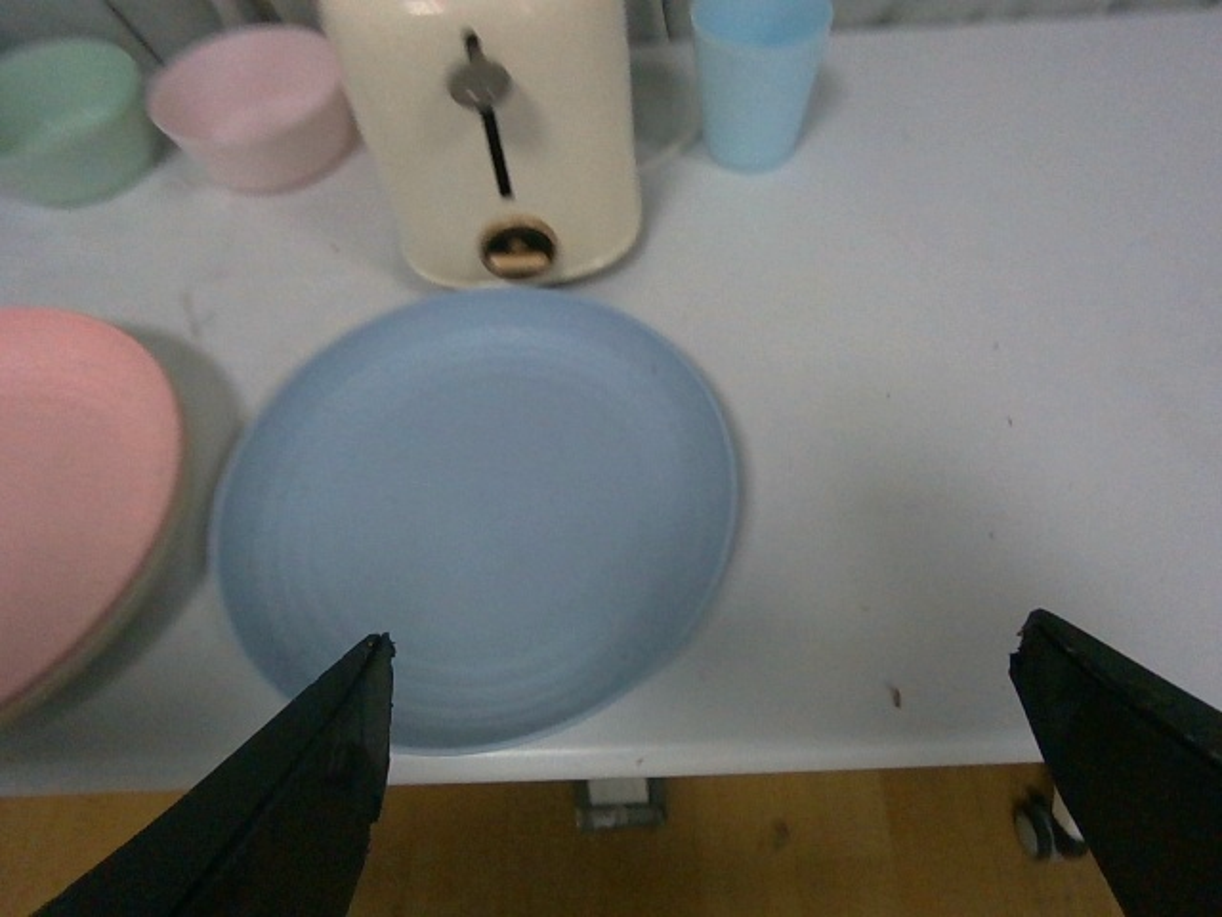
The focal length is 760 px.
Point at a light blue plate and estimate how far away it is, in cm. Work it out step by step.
Pixel: (493, 478)
Edges: (240, 637), (715, 399)
Apparent size = √((715 − 240)² + (637 − 399)²) = 531 px
Real size ≈ 22.8 cm
Depth = focal length × real size / apparent size = 760 × 22.8 / 531 = 32.6 cm
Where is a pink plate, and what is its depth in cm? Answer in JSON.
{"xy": [90, 421], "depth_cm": 38.7}
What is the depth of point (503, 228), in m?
0.369
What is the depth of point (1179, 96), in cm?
49.1
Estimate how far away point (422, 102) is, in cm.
31.6
